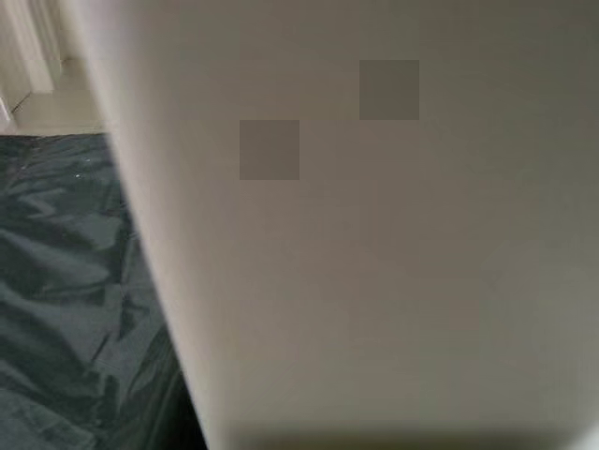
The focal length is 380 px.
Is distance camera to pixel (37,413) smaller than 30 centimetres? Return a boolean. true
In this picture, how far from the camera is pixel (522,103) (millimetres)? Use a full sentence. Looking through the camera, pixel (522,103) is about 29 millimetres away.
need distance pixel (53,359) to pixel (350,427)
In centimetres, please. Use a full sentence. Between pixel (53,359) and pixel (350,427), the distance is 24.9 centimetres.
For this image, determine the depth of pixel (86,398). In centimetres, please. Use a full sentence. Pixel (86,398) sits 22.2 centimetres from the camera.
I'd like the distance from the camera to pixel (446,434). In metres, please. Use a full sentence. Seen from the camera, pixel (446,434) lies at a depth of 0.062 metres.
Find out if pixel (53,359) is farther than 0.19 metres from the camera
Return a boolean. true
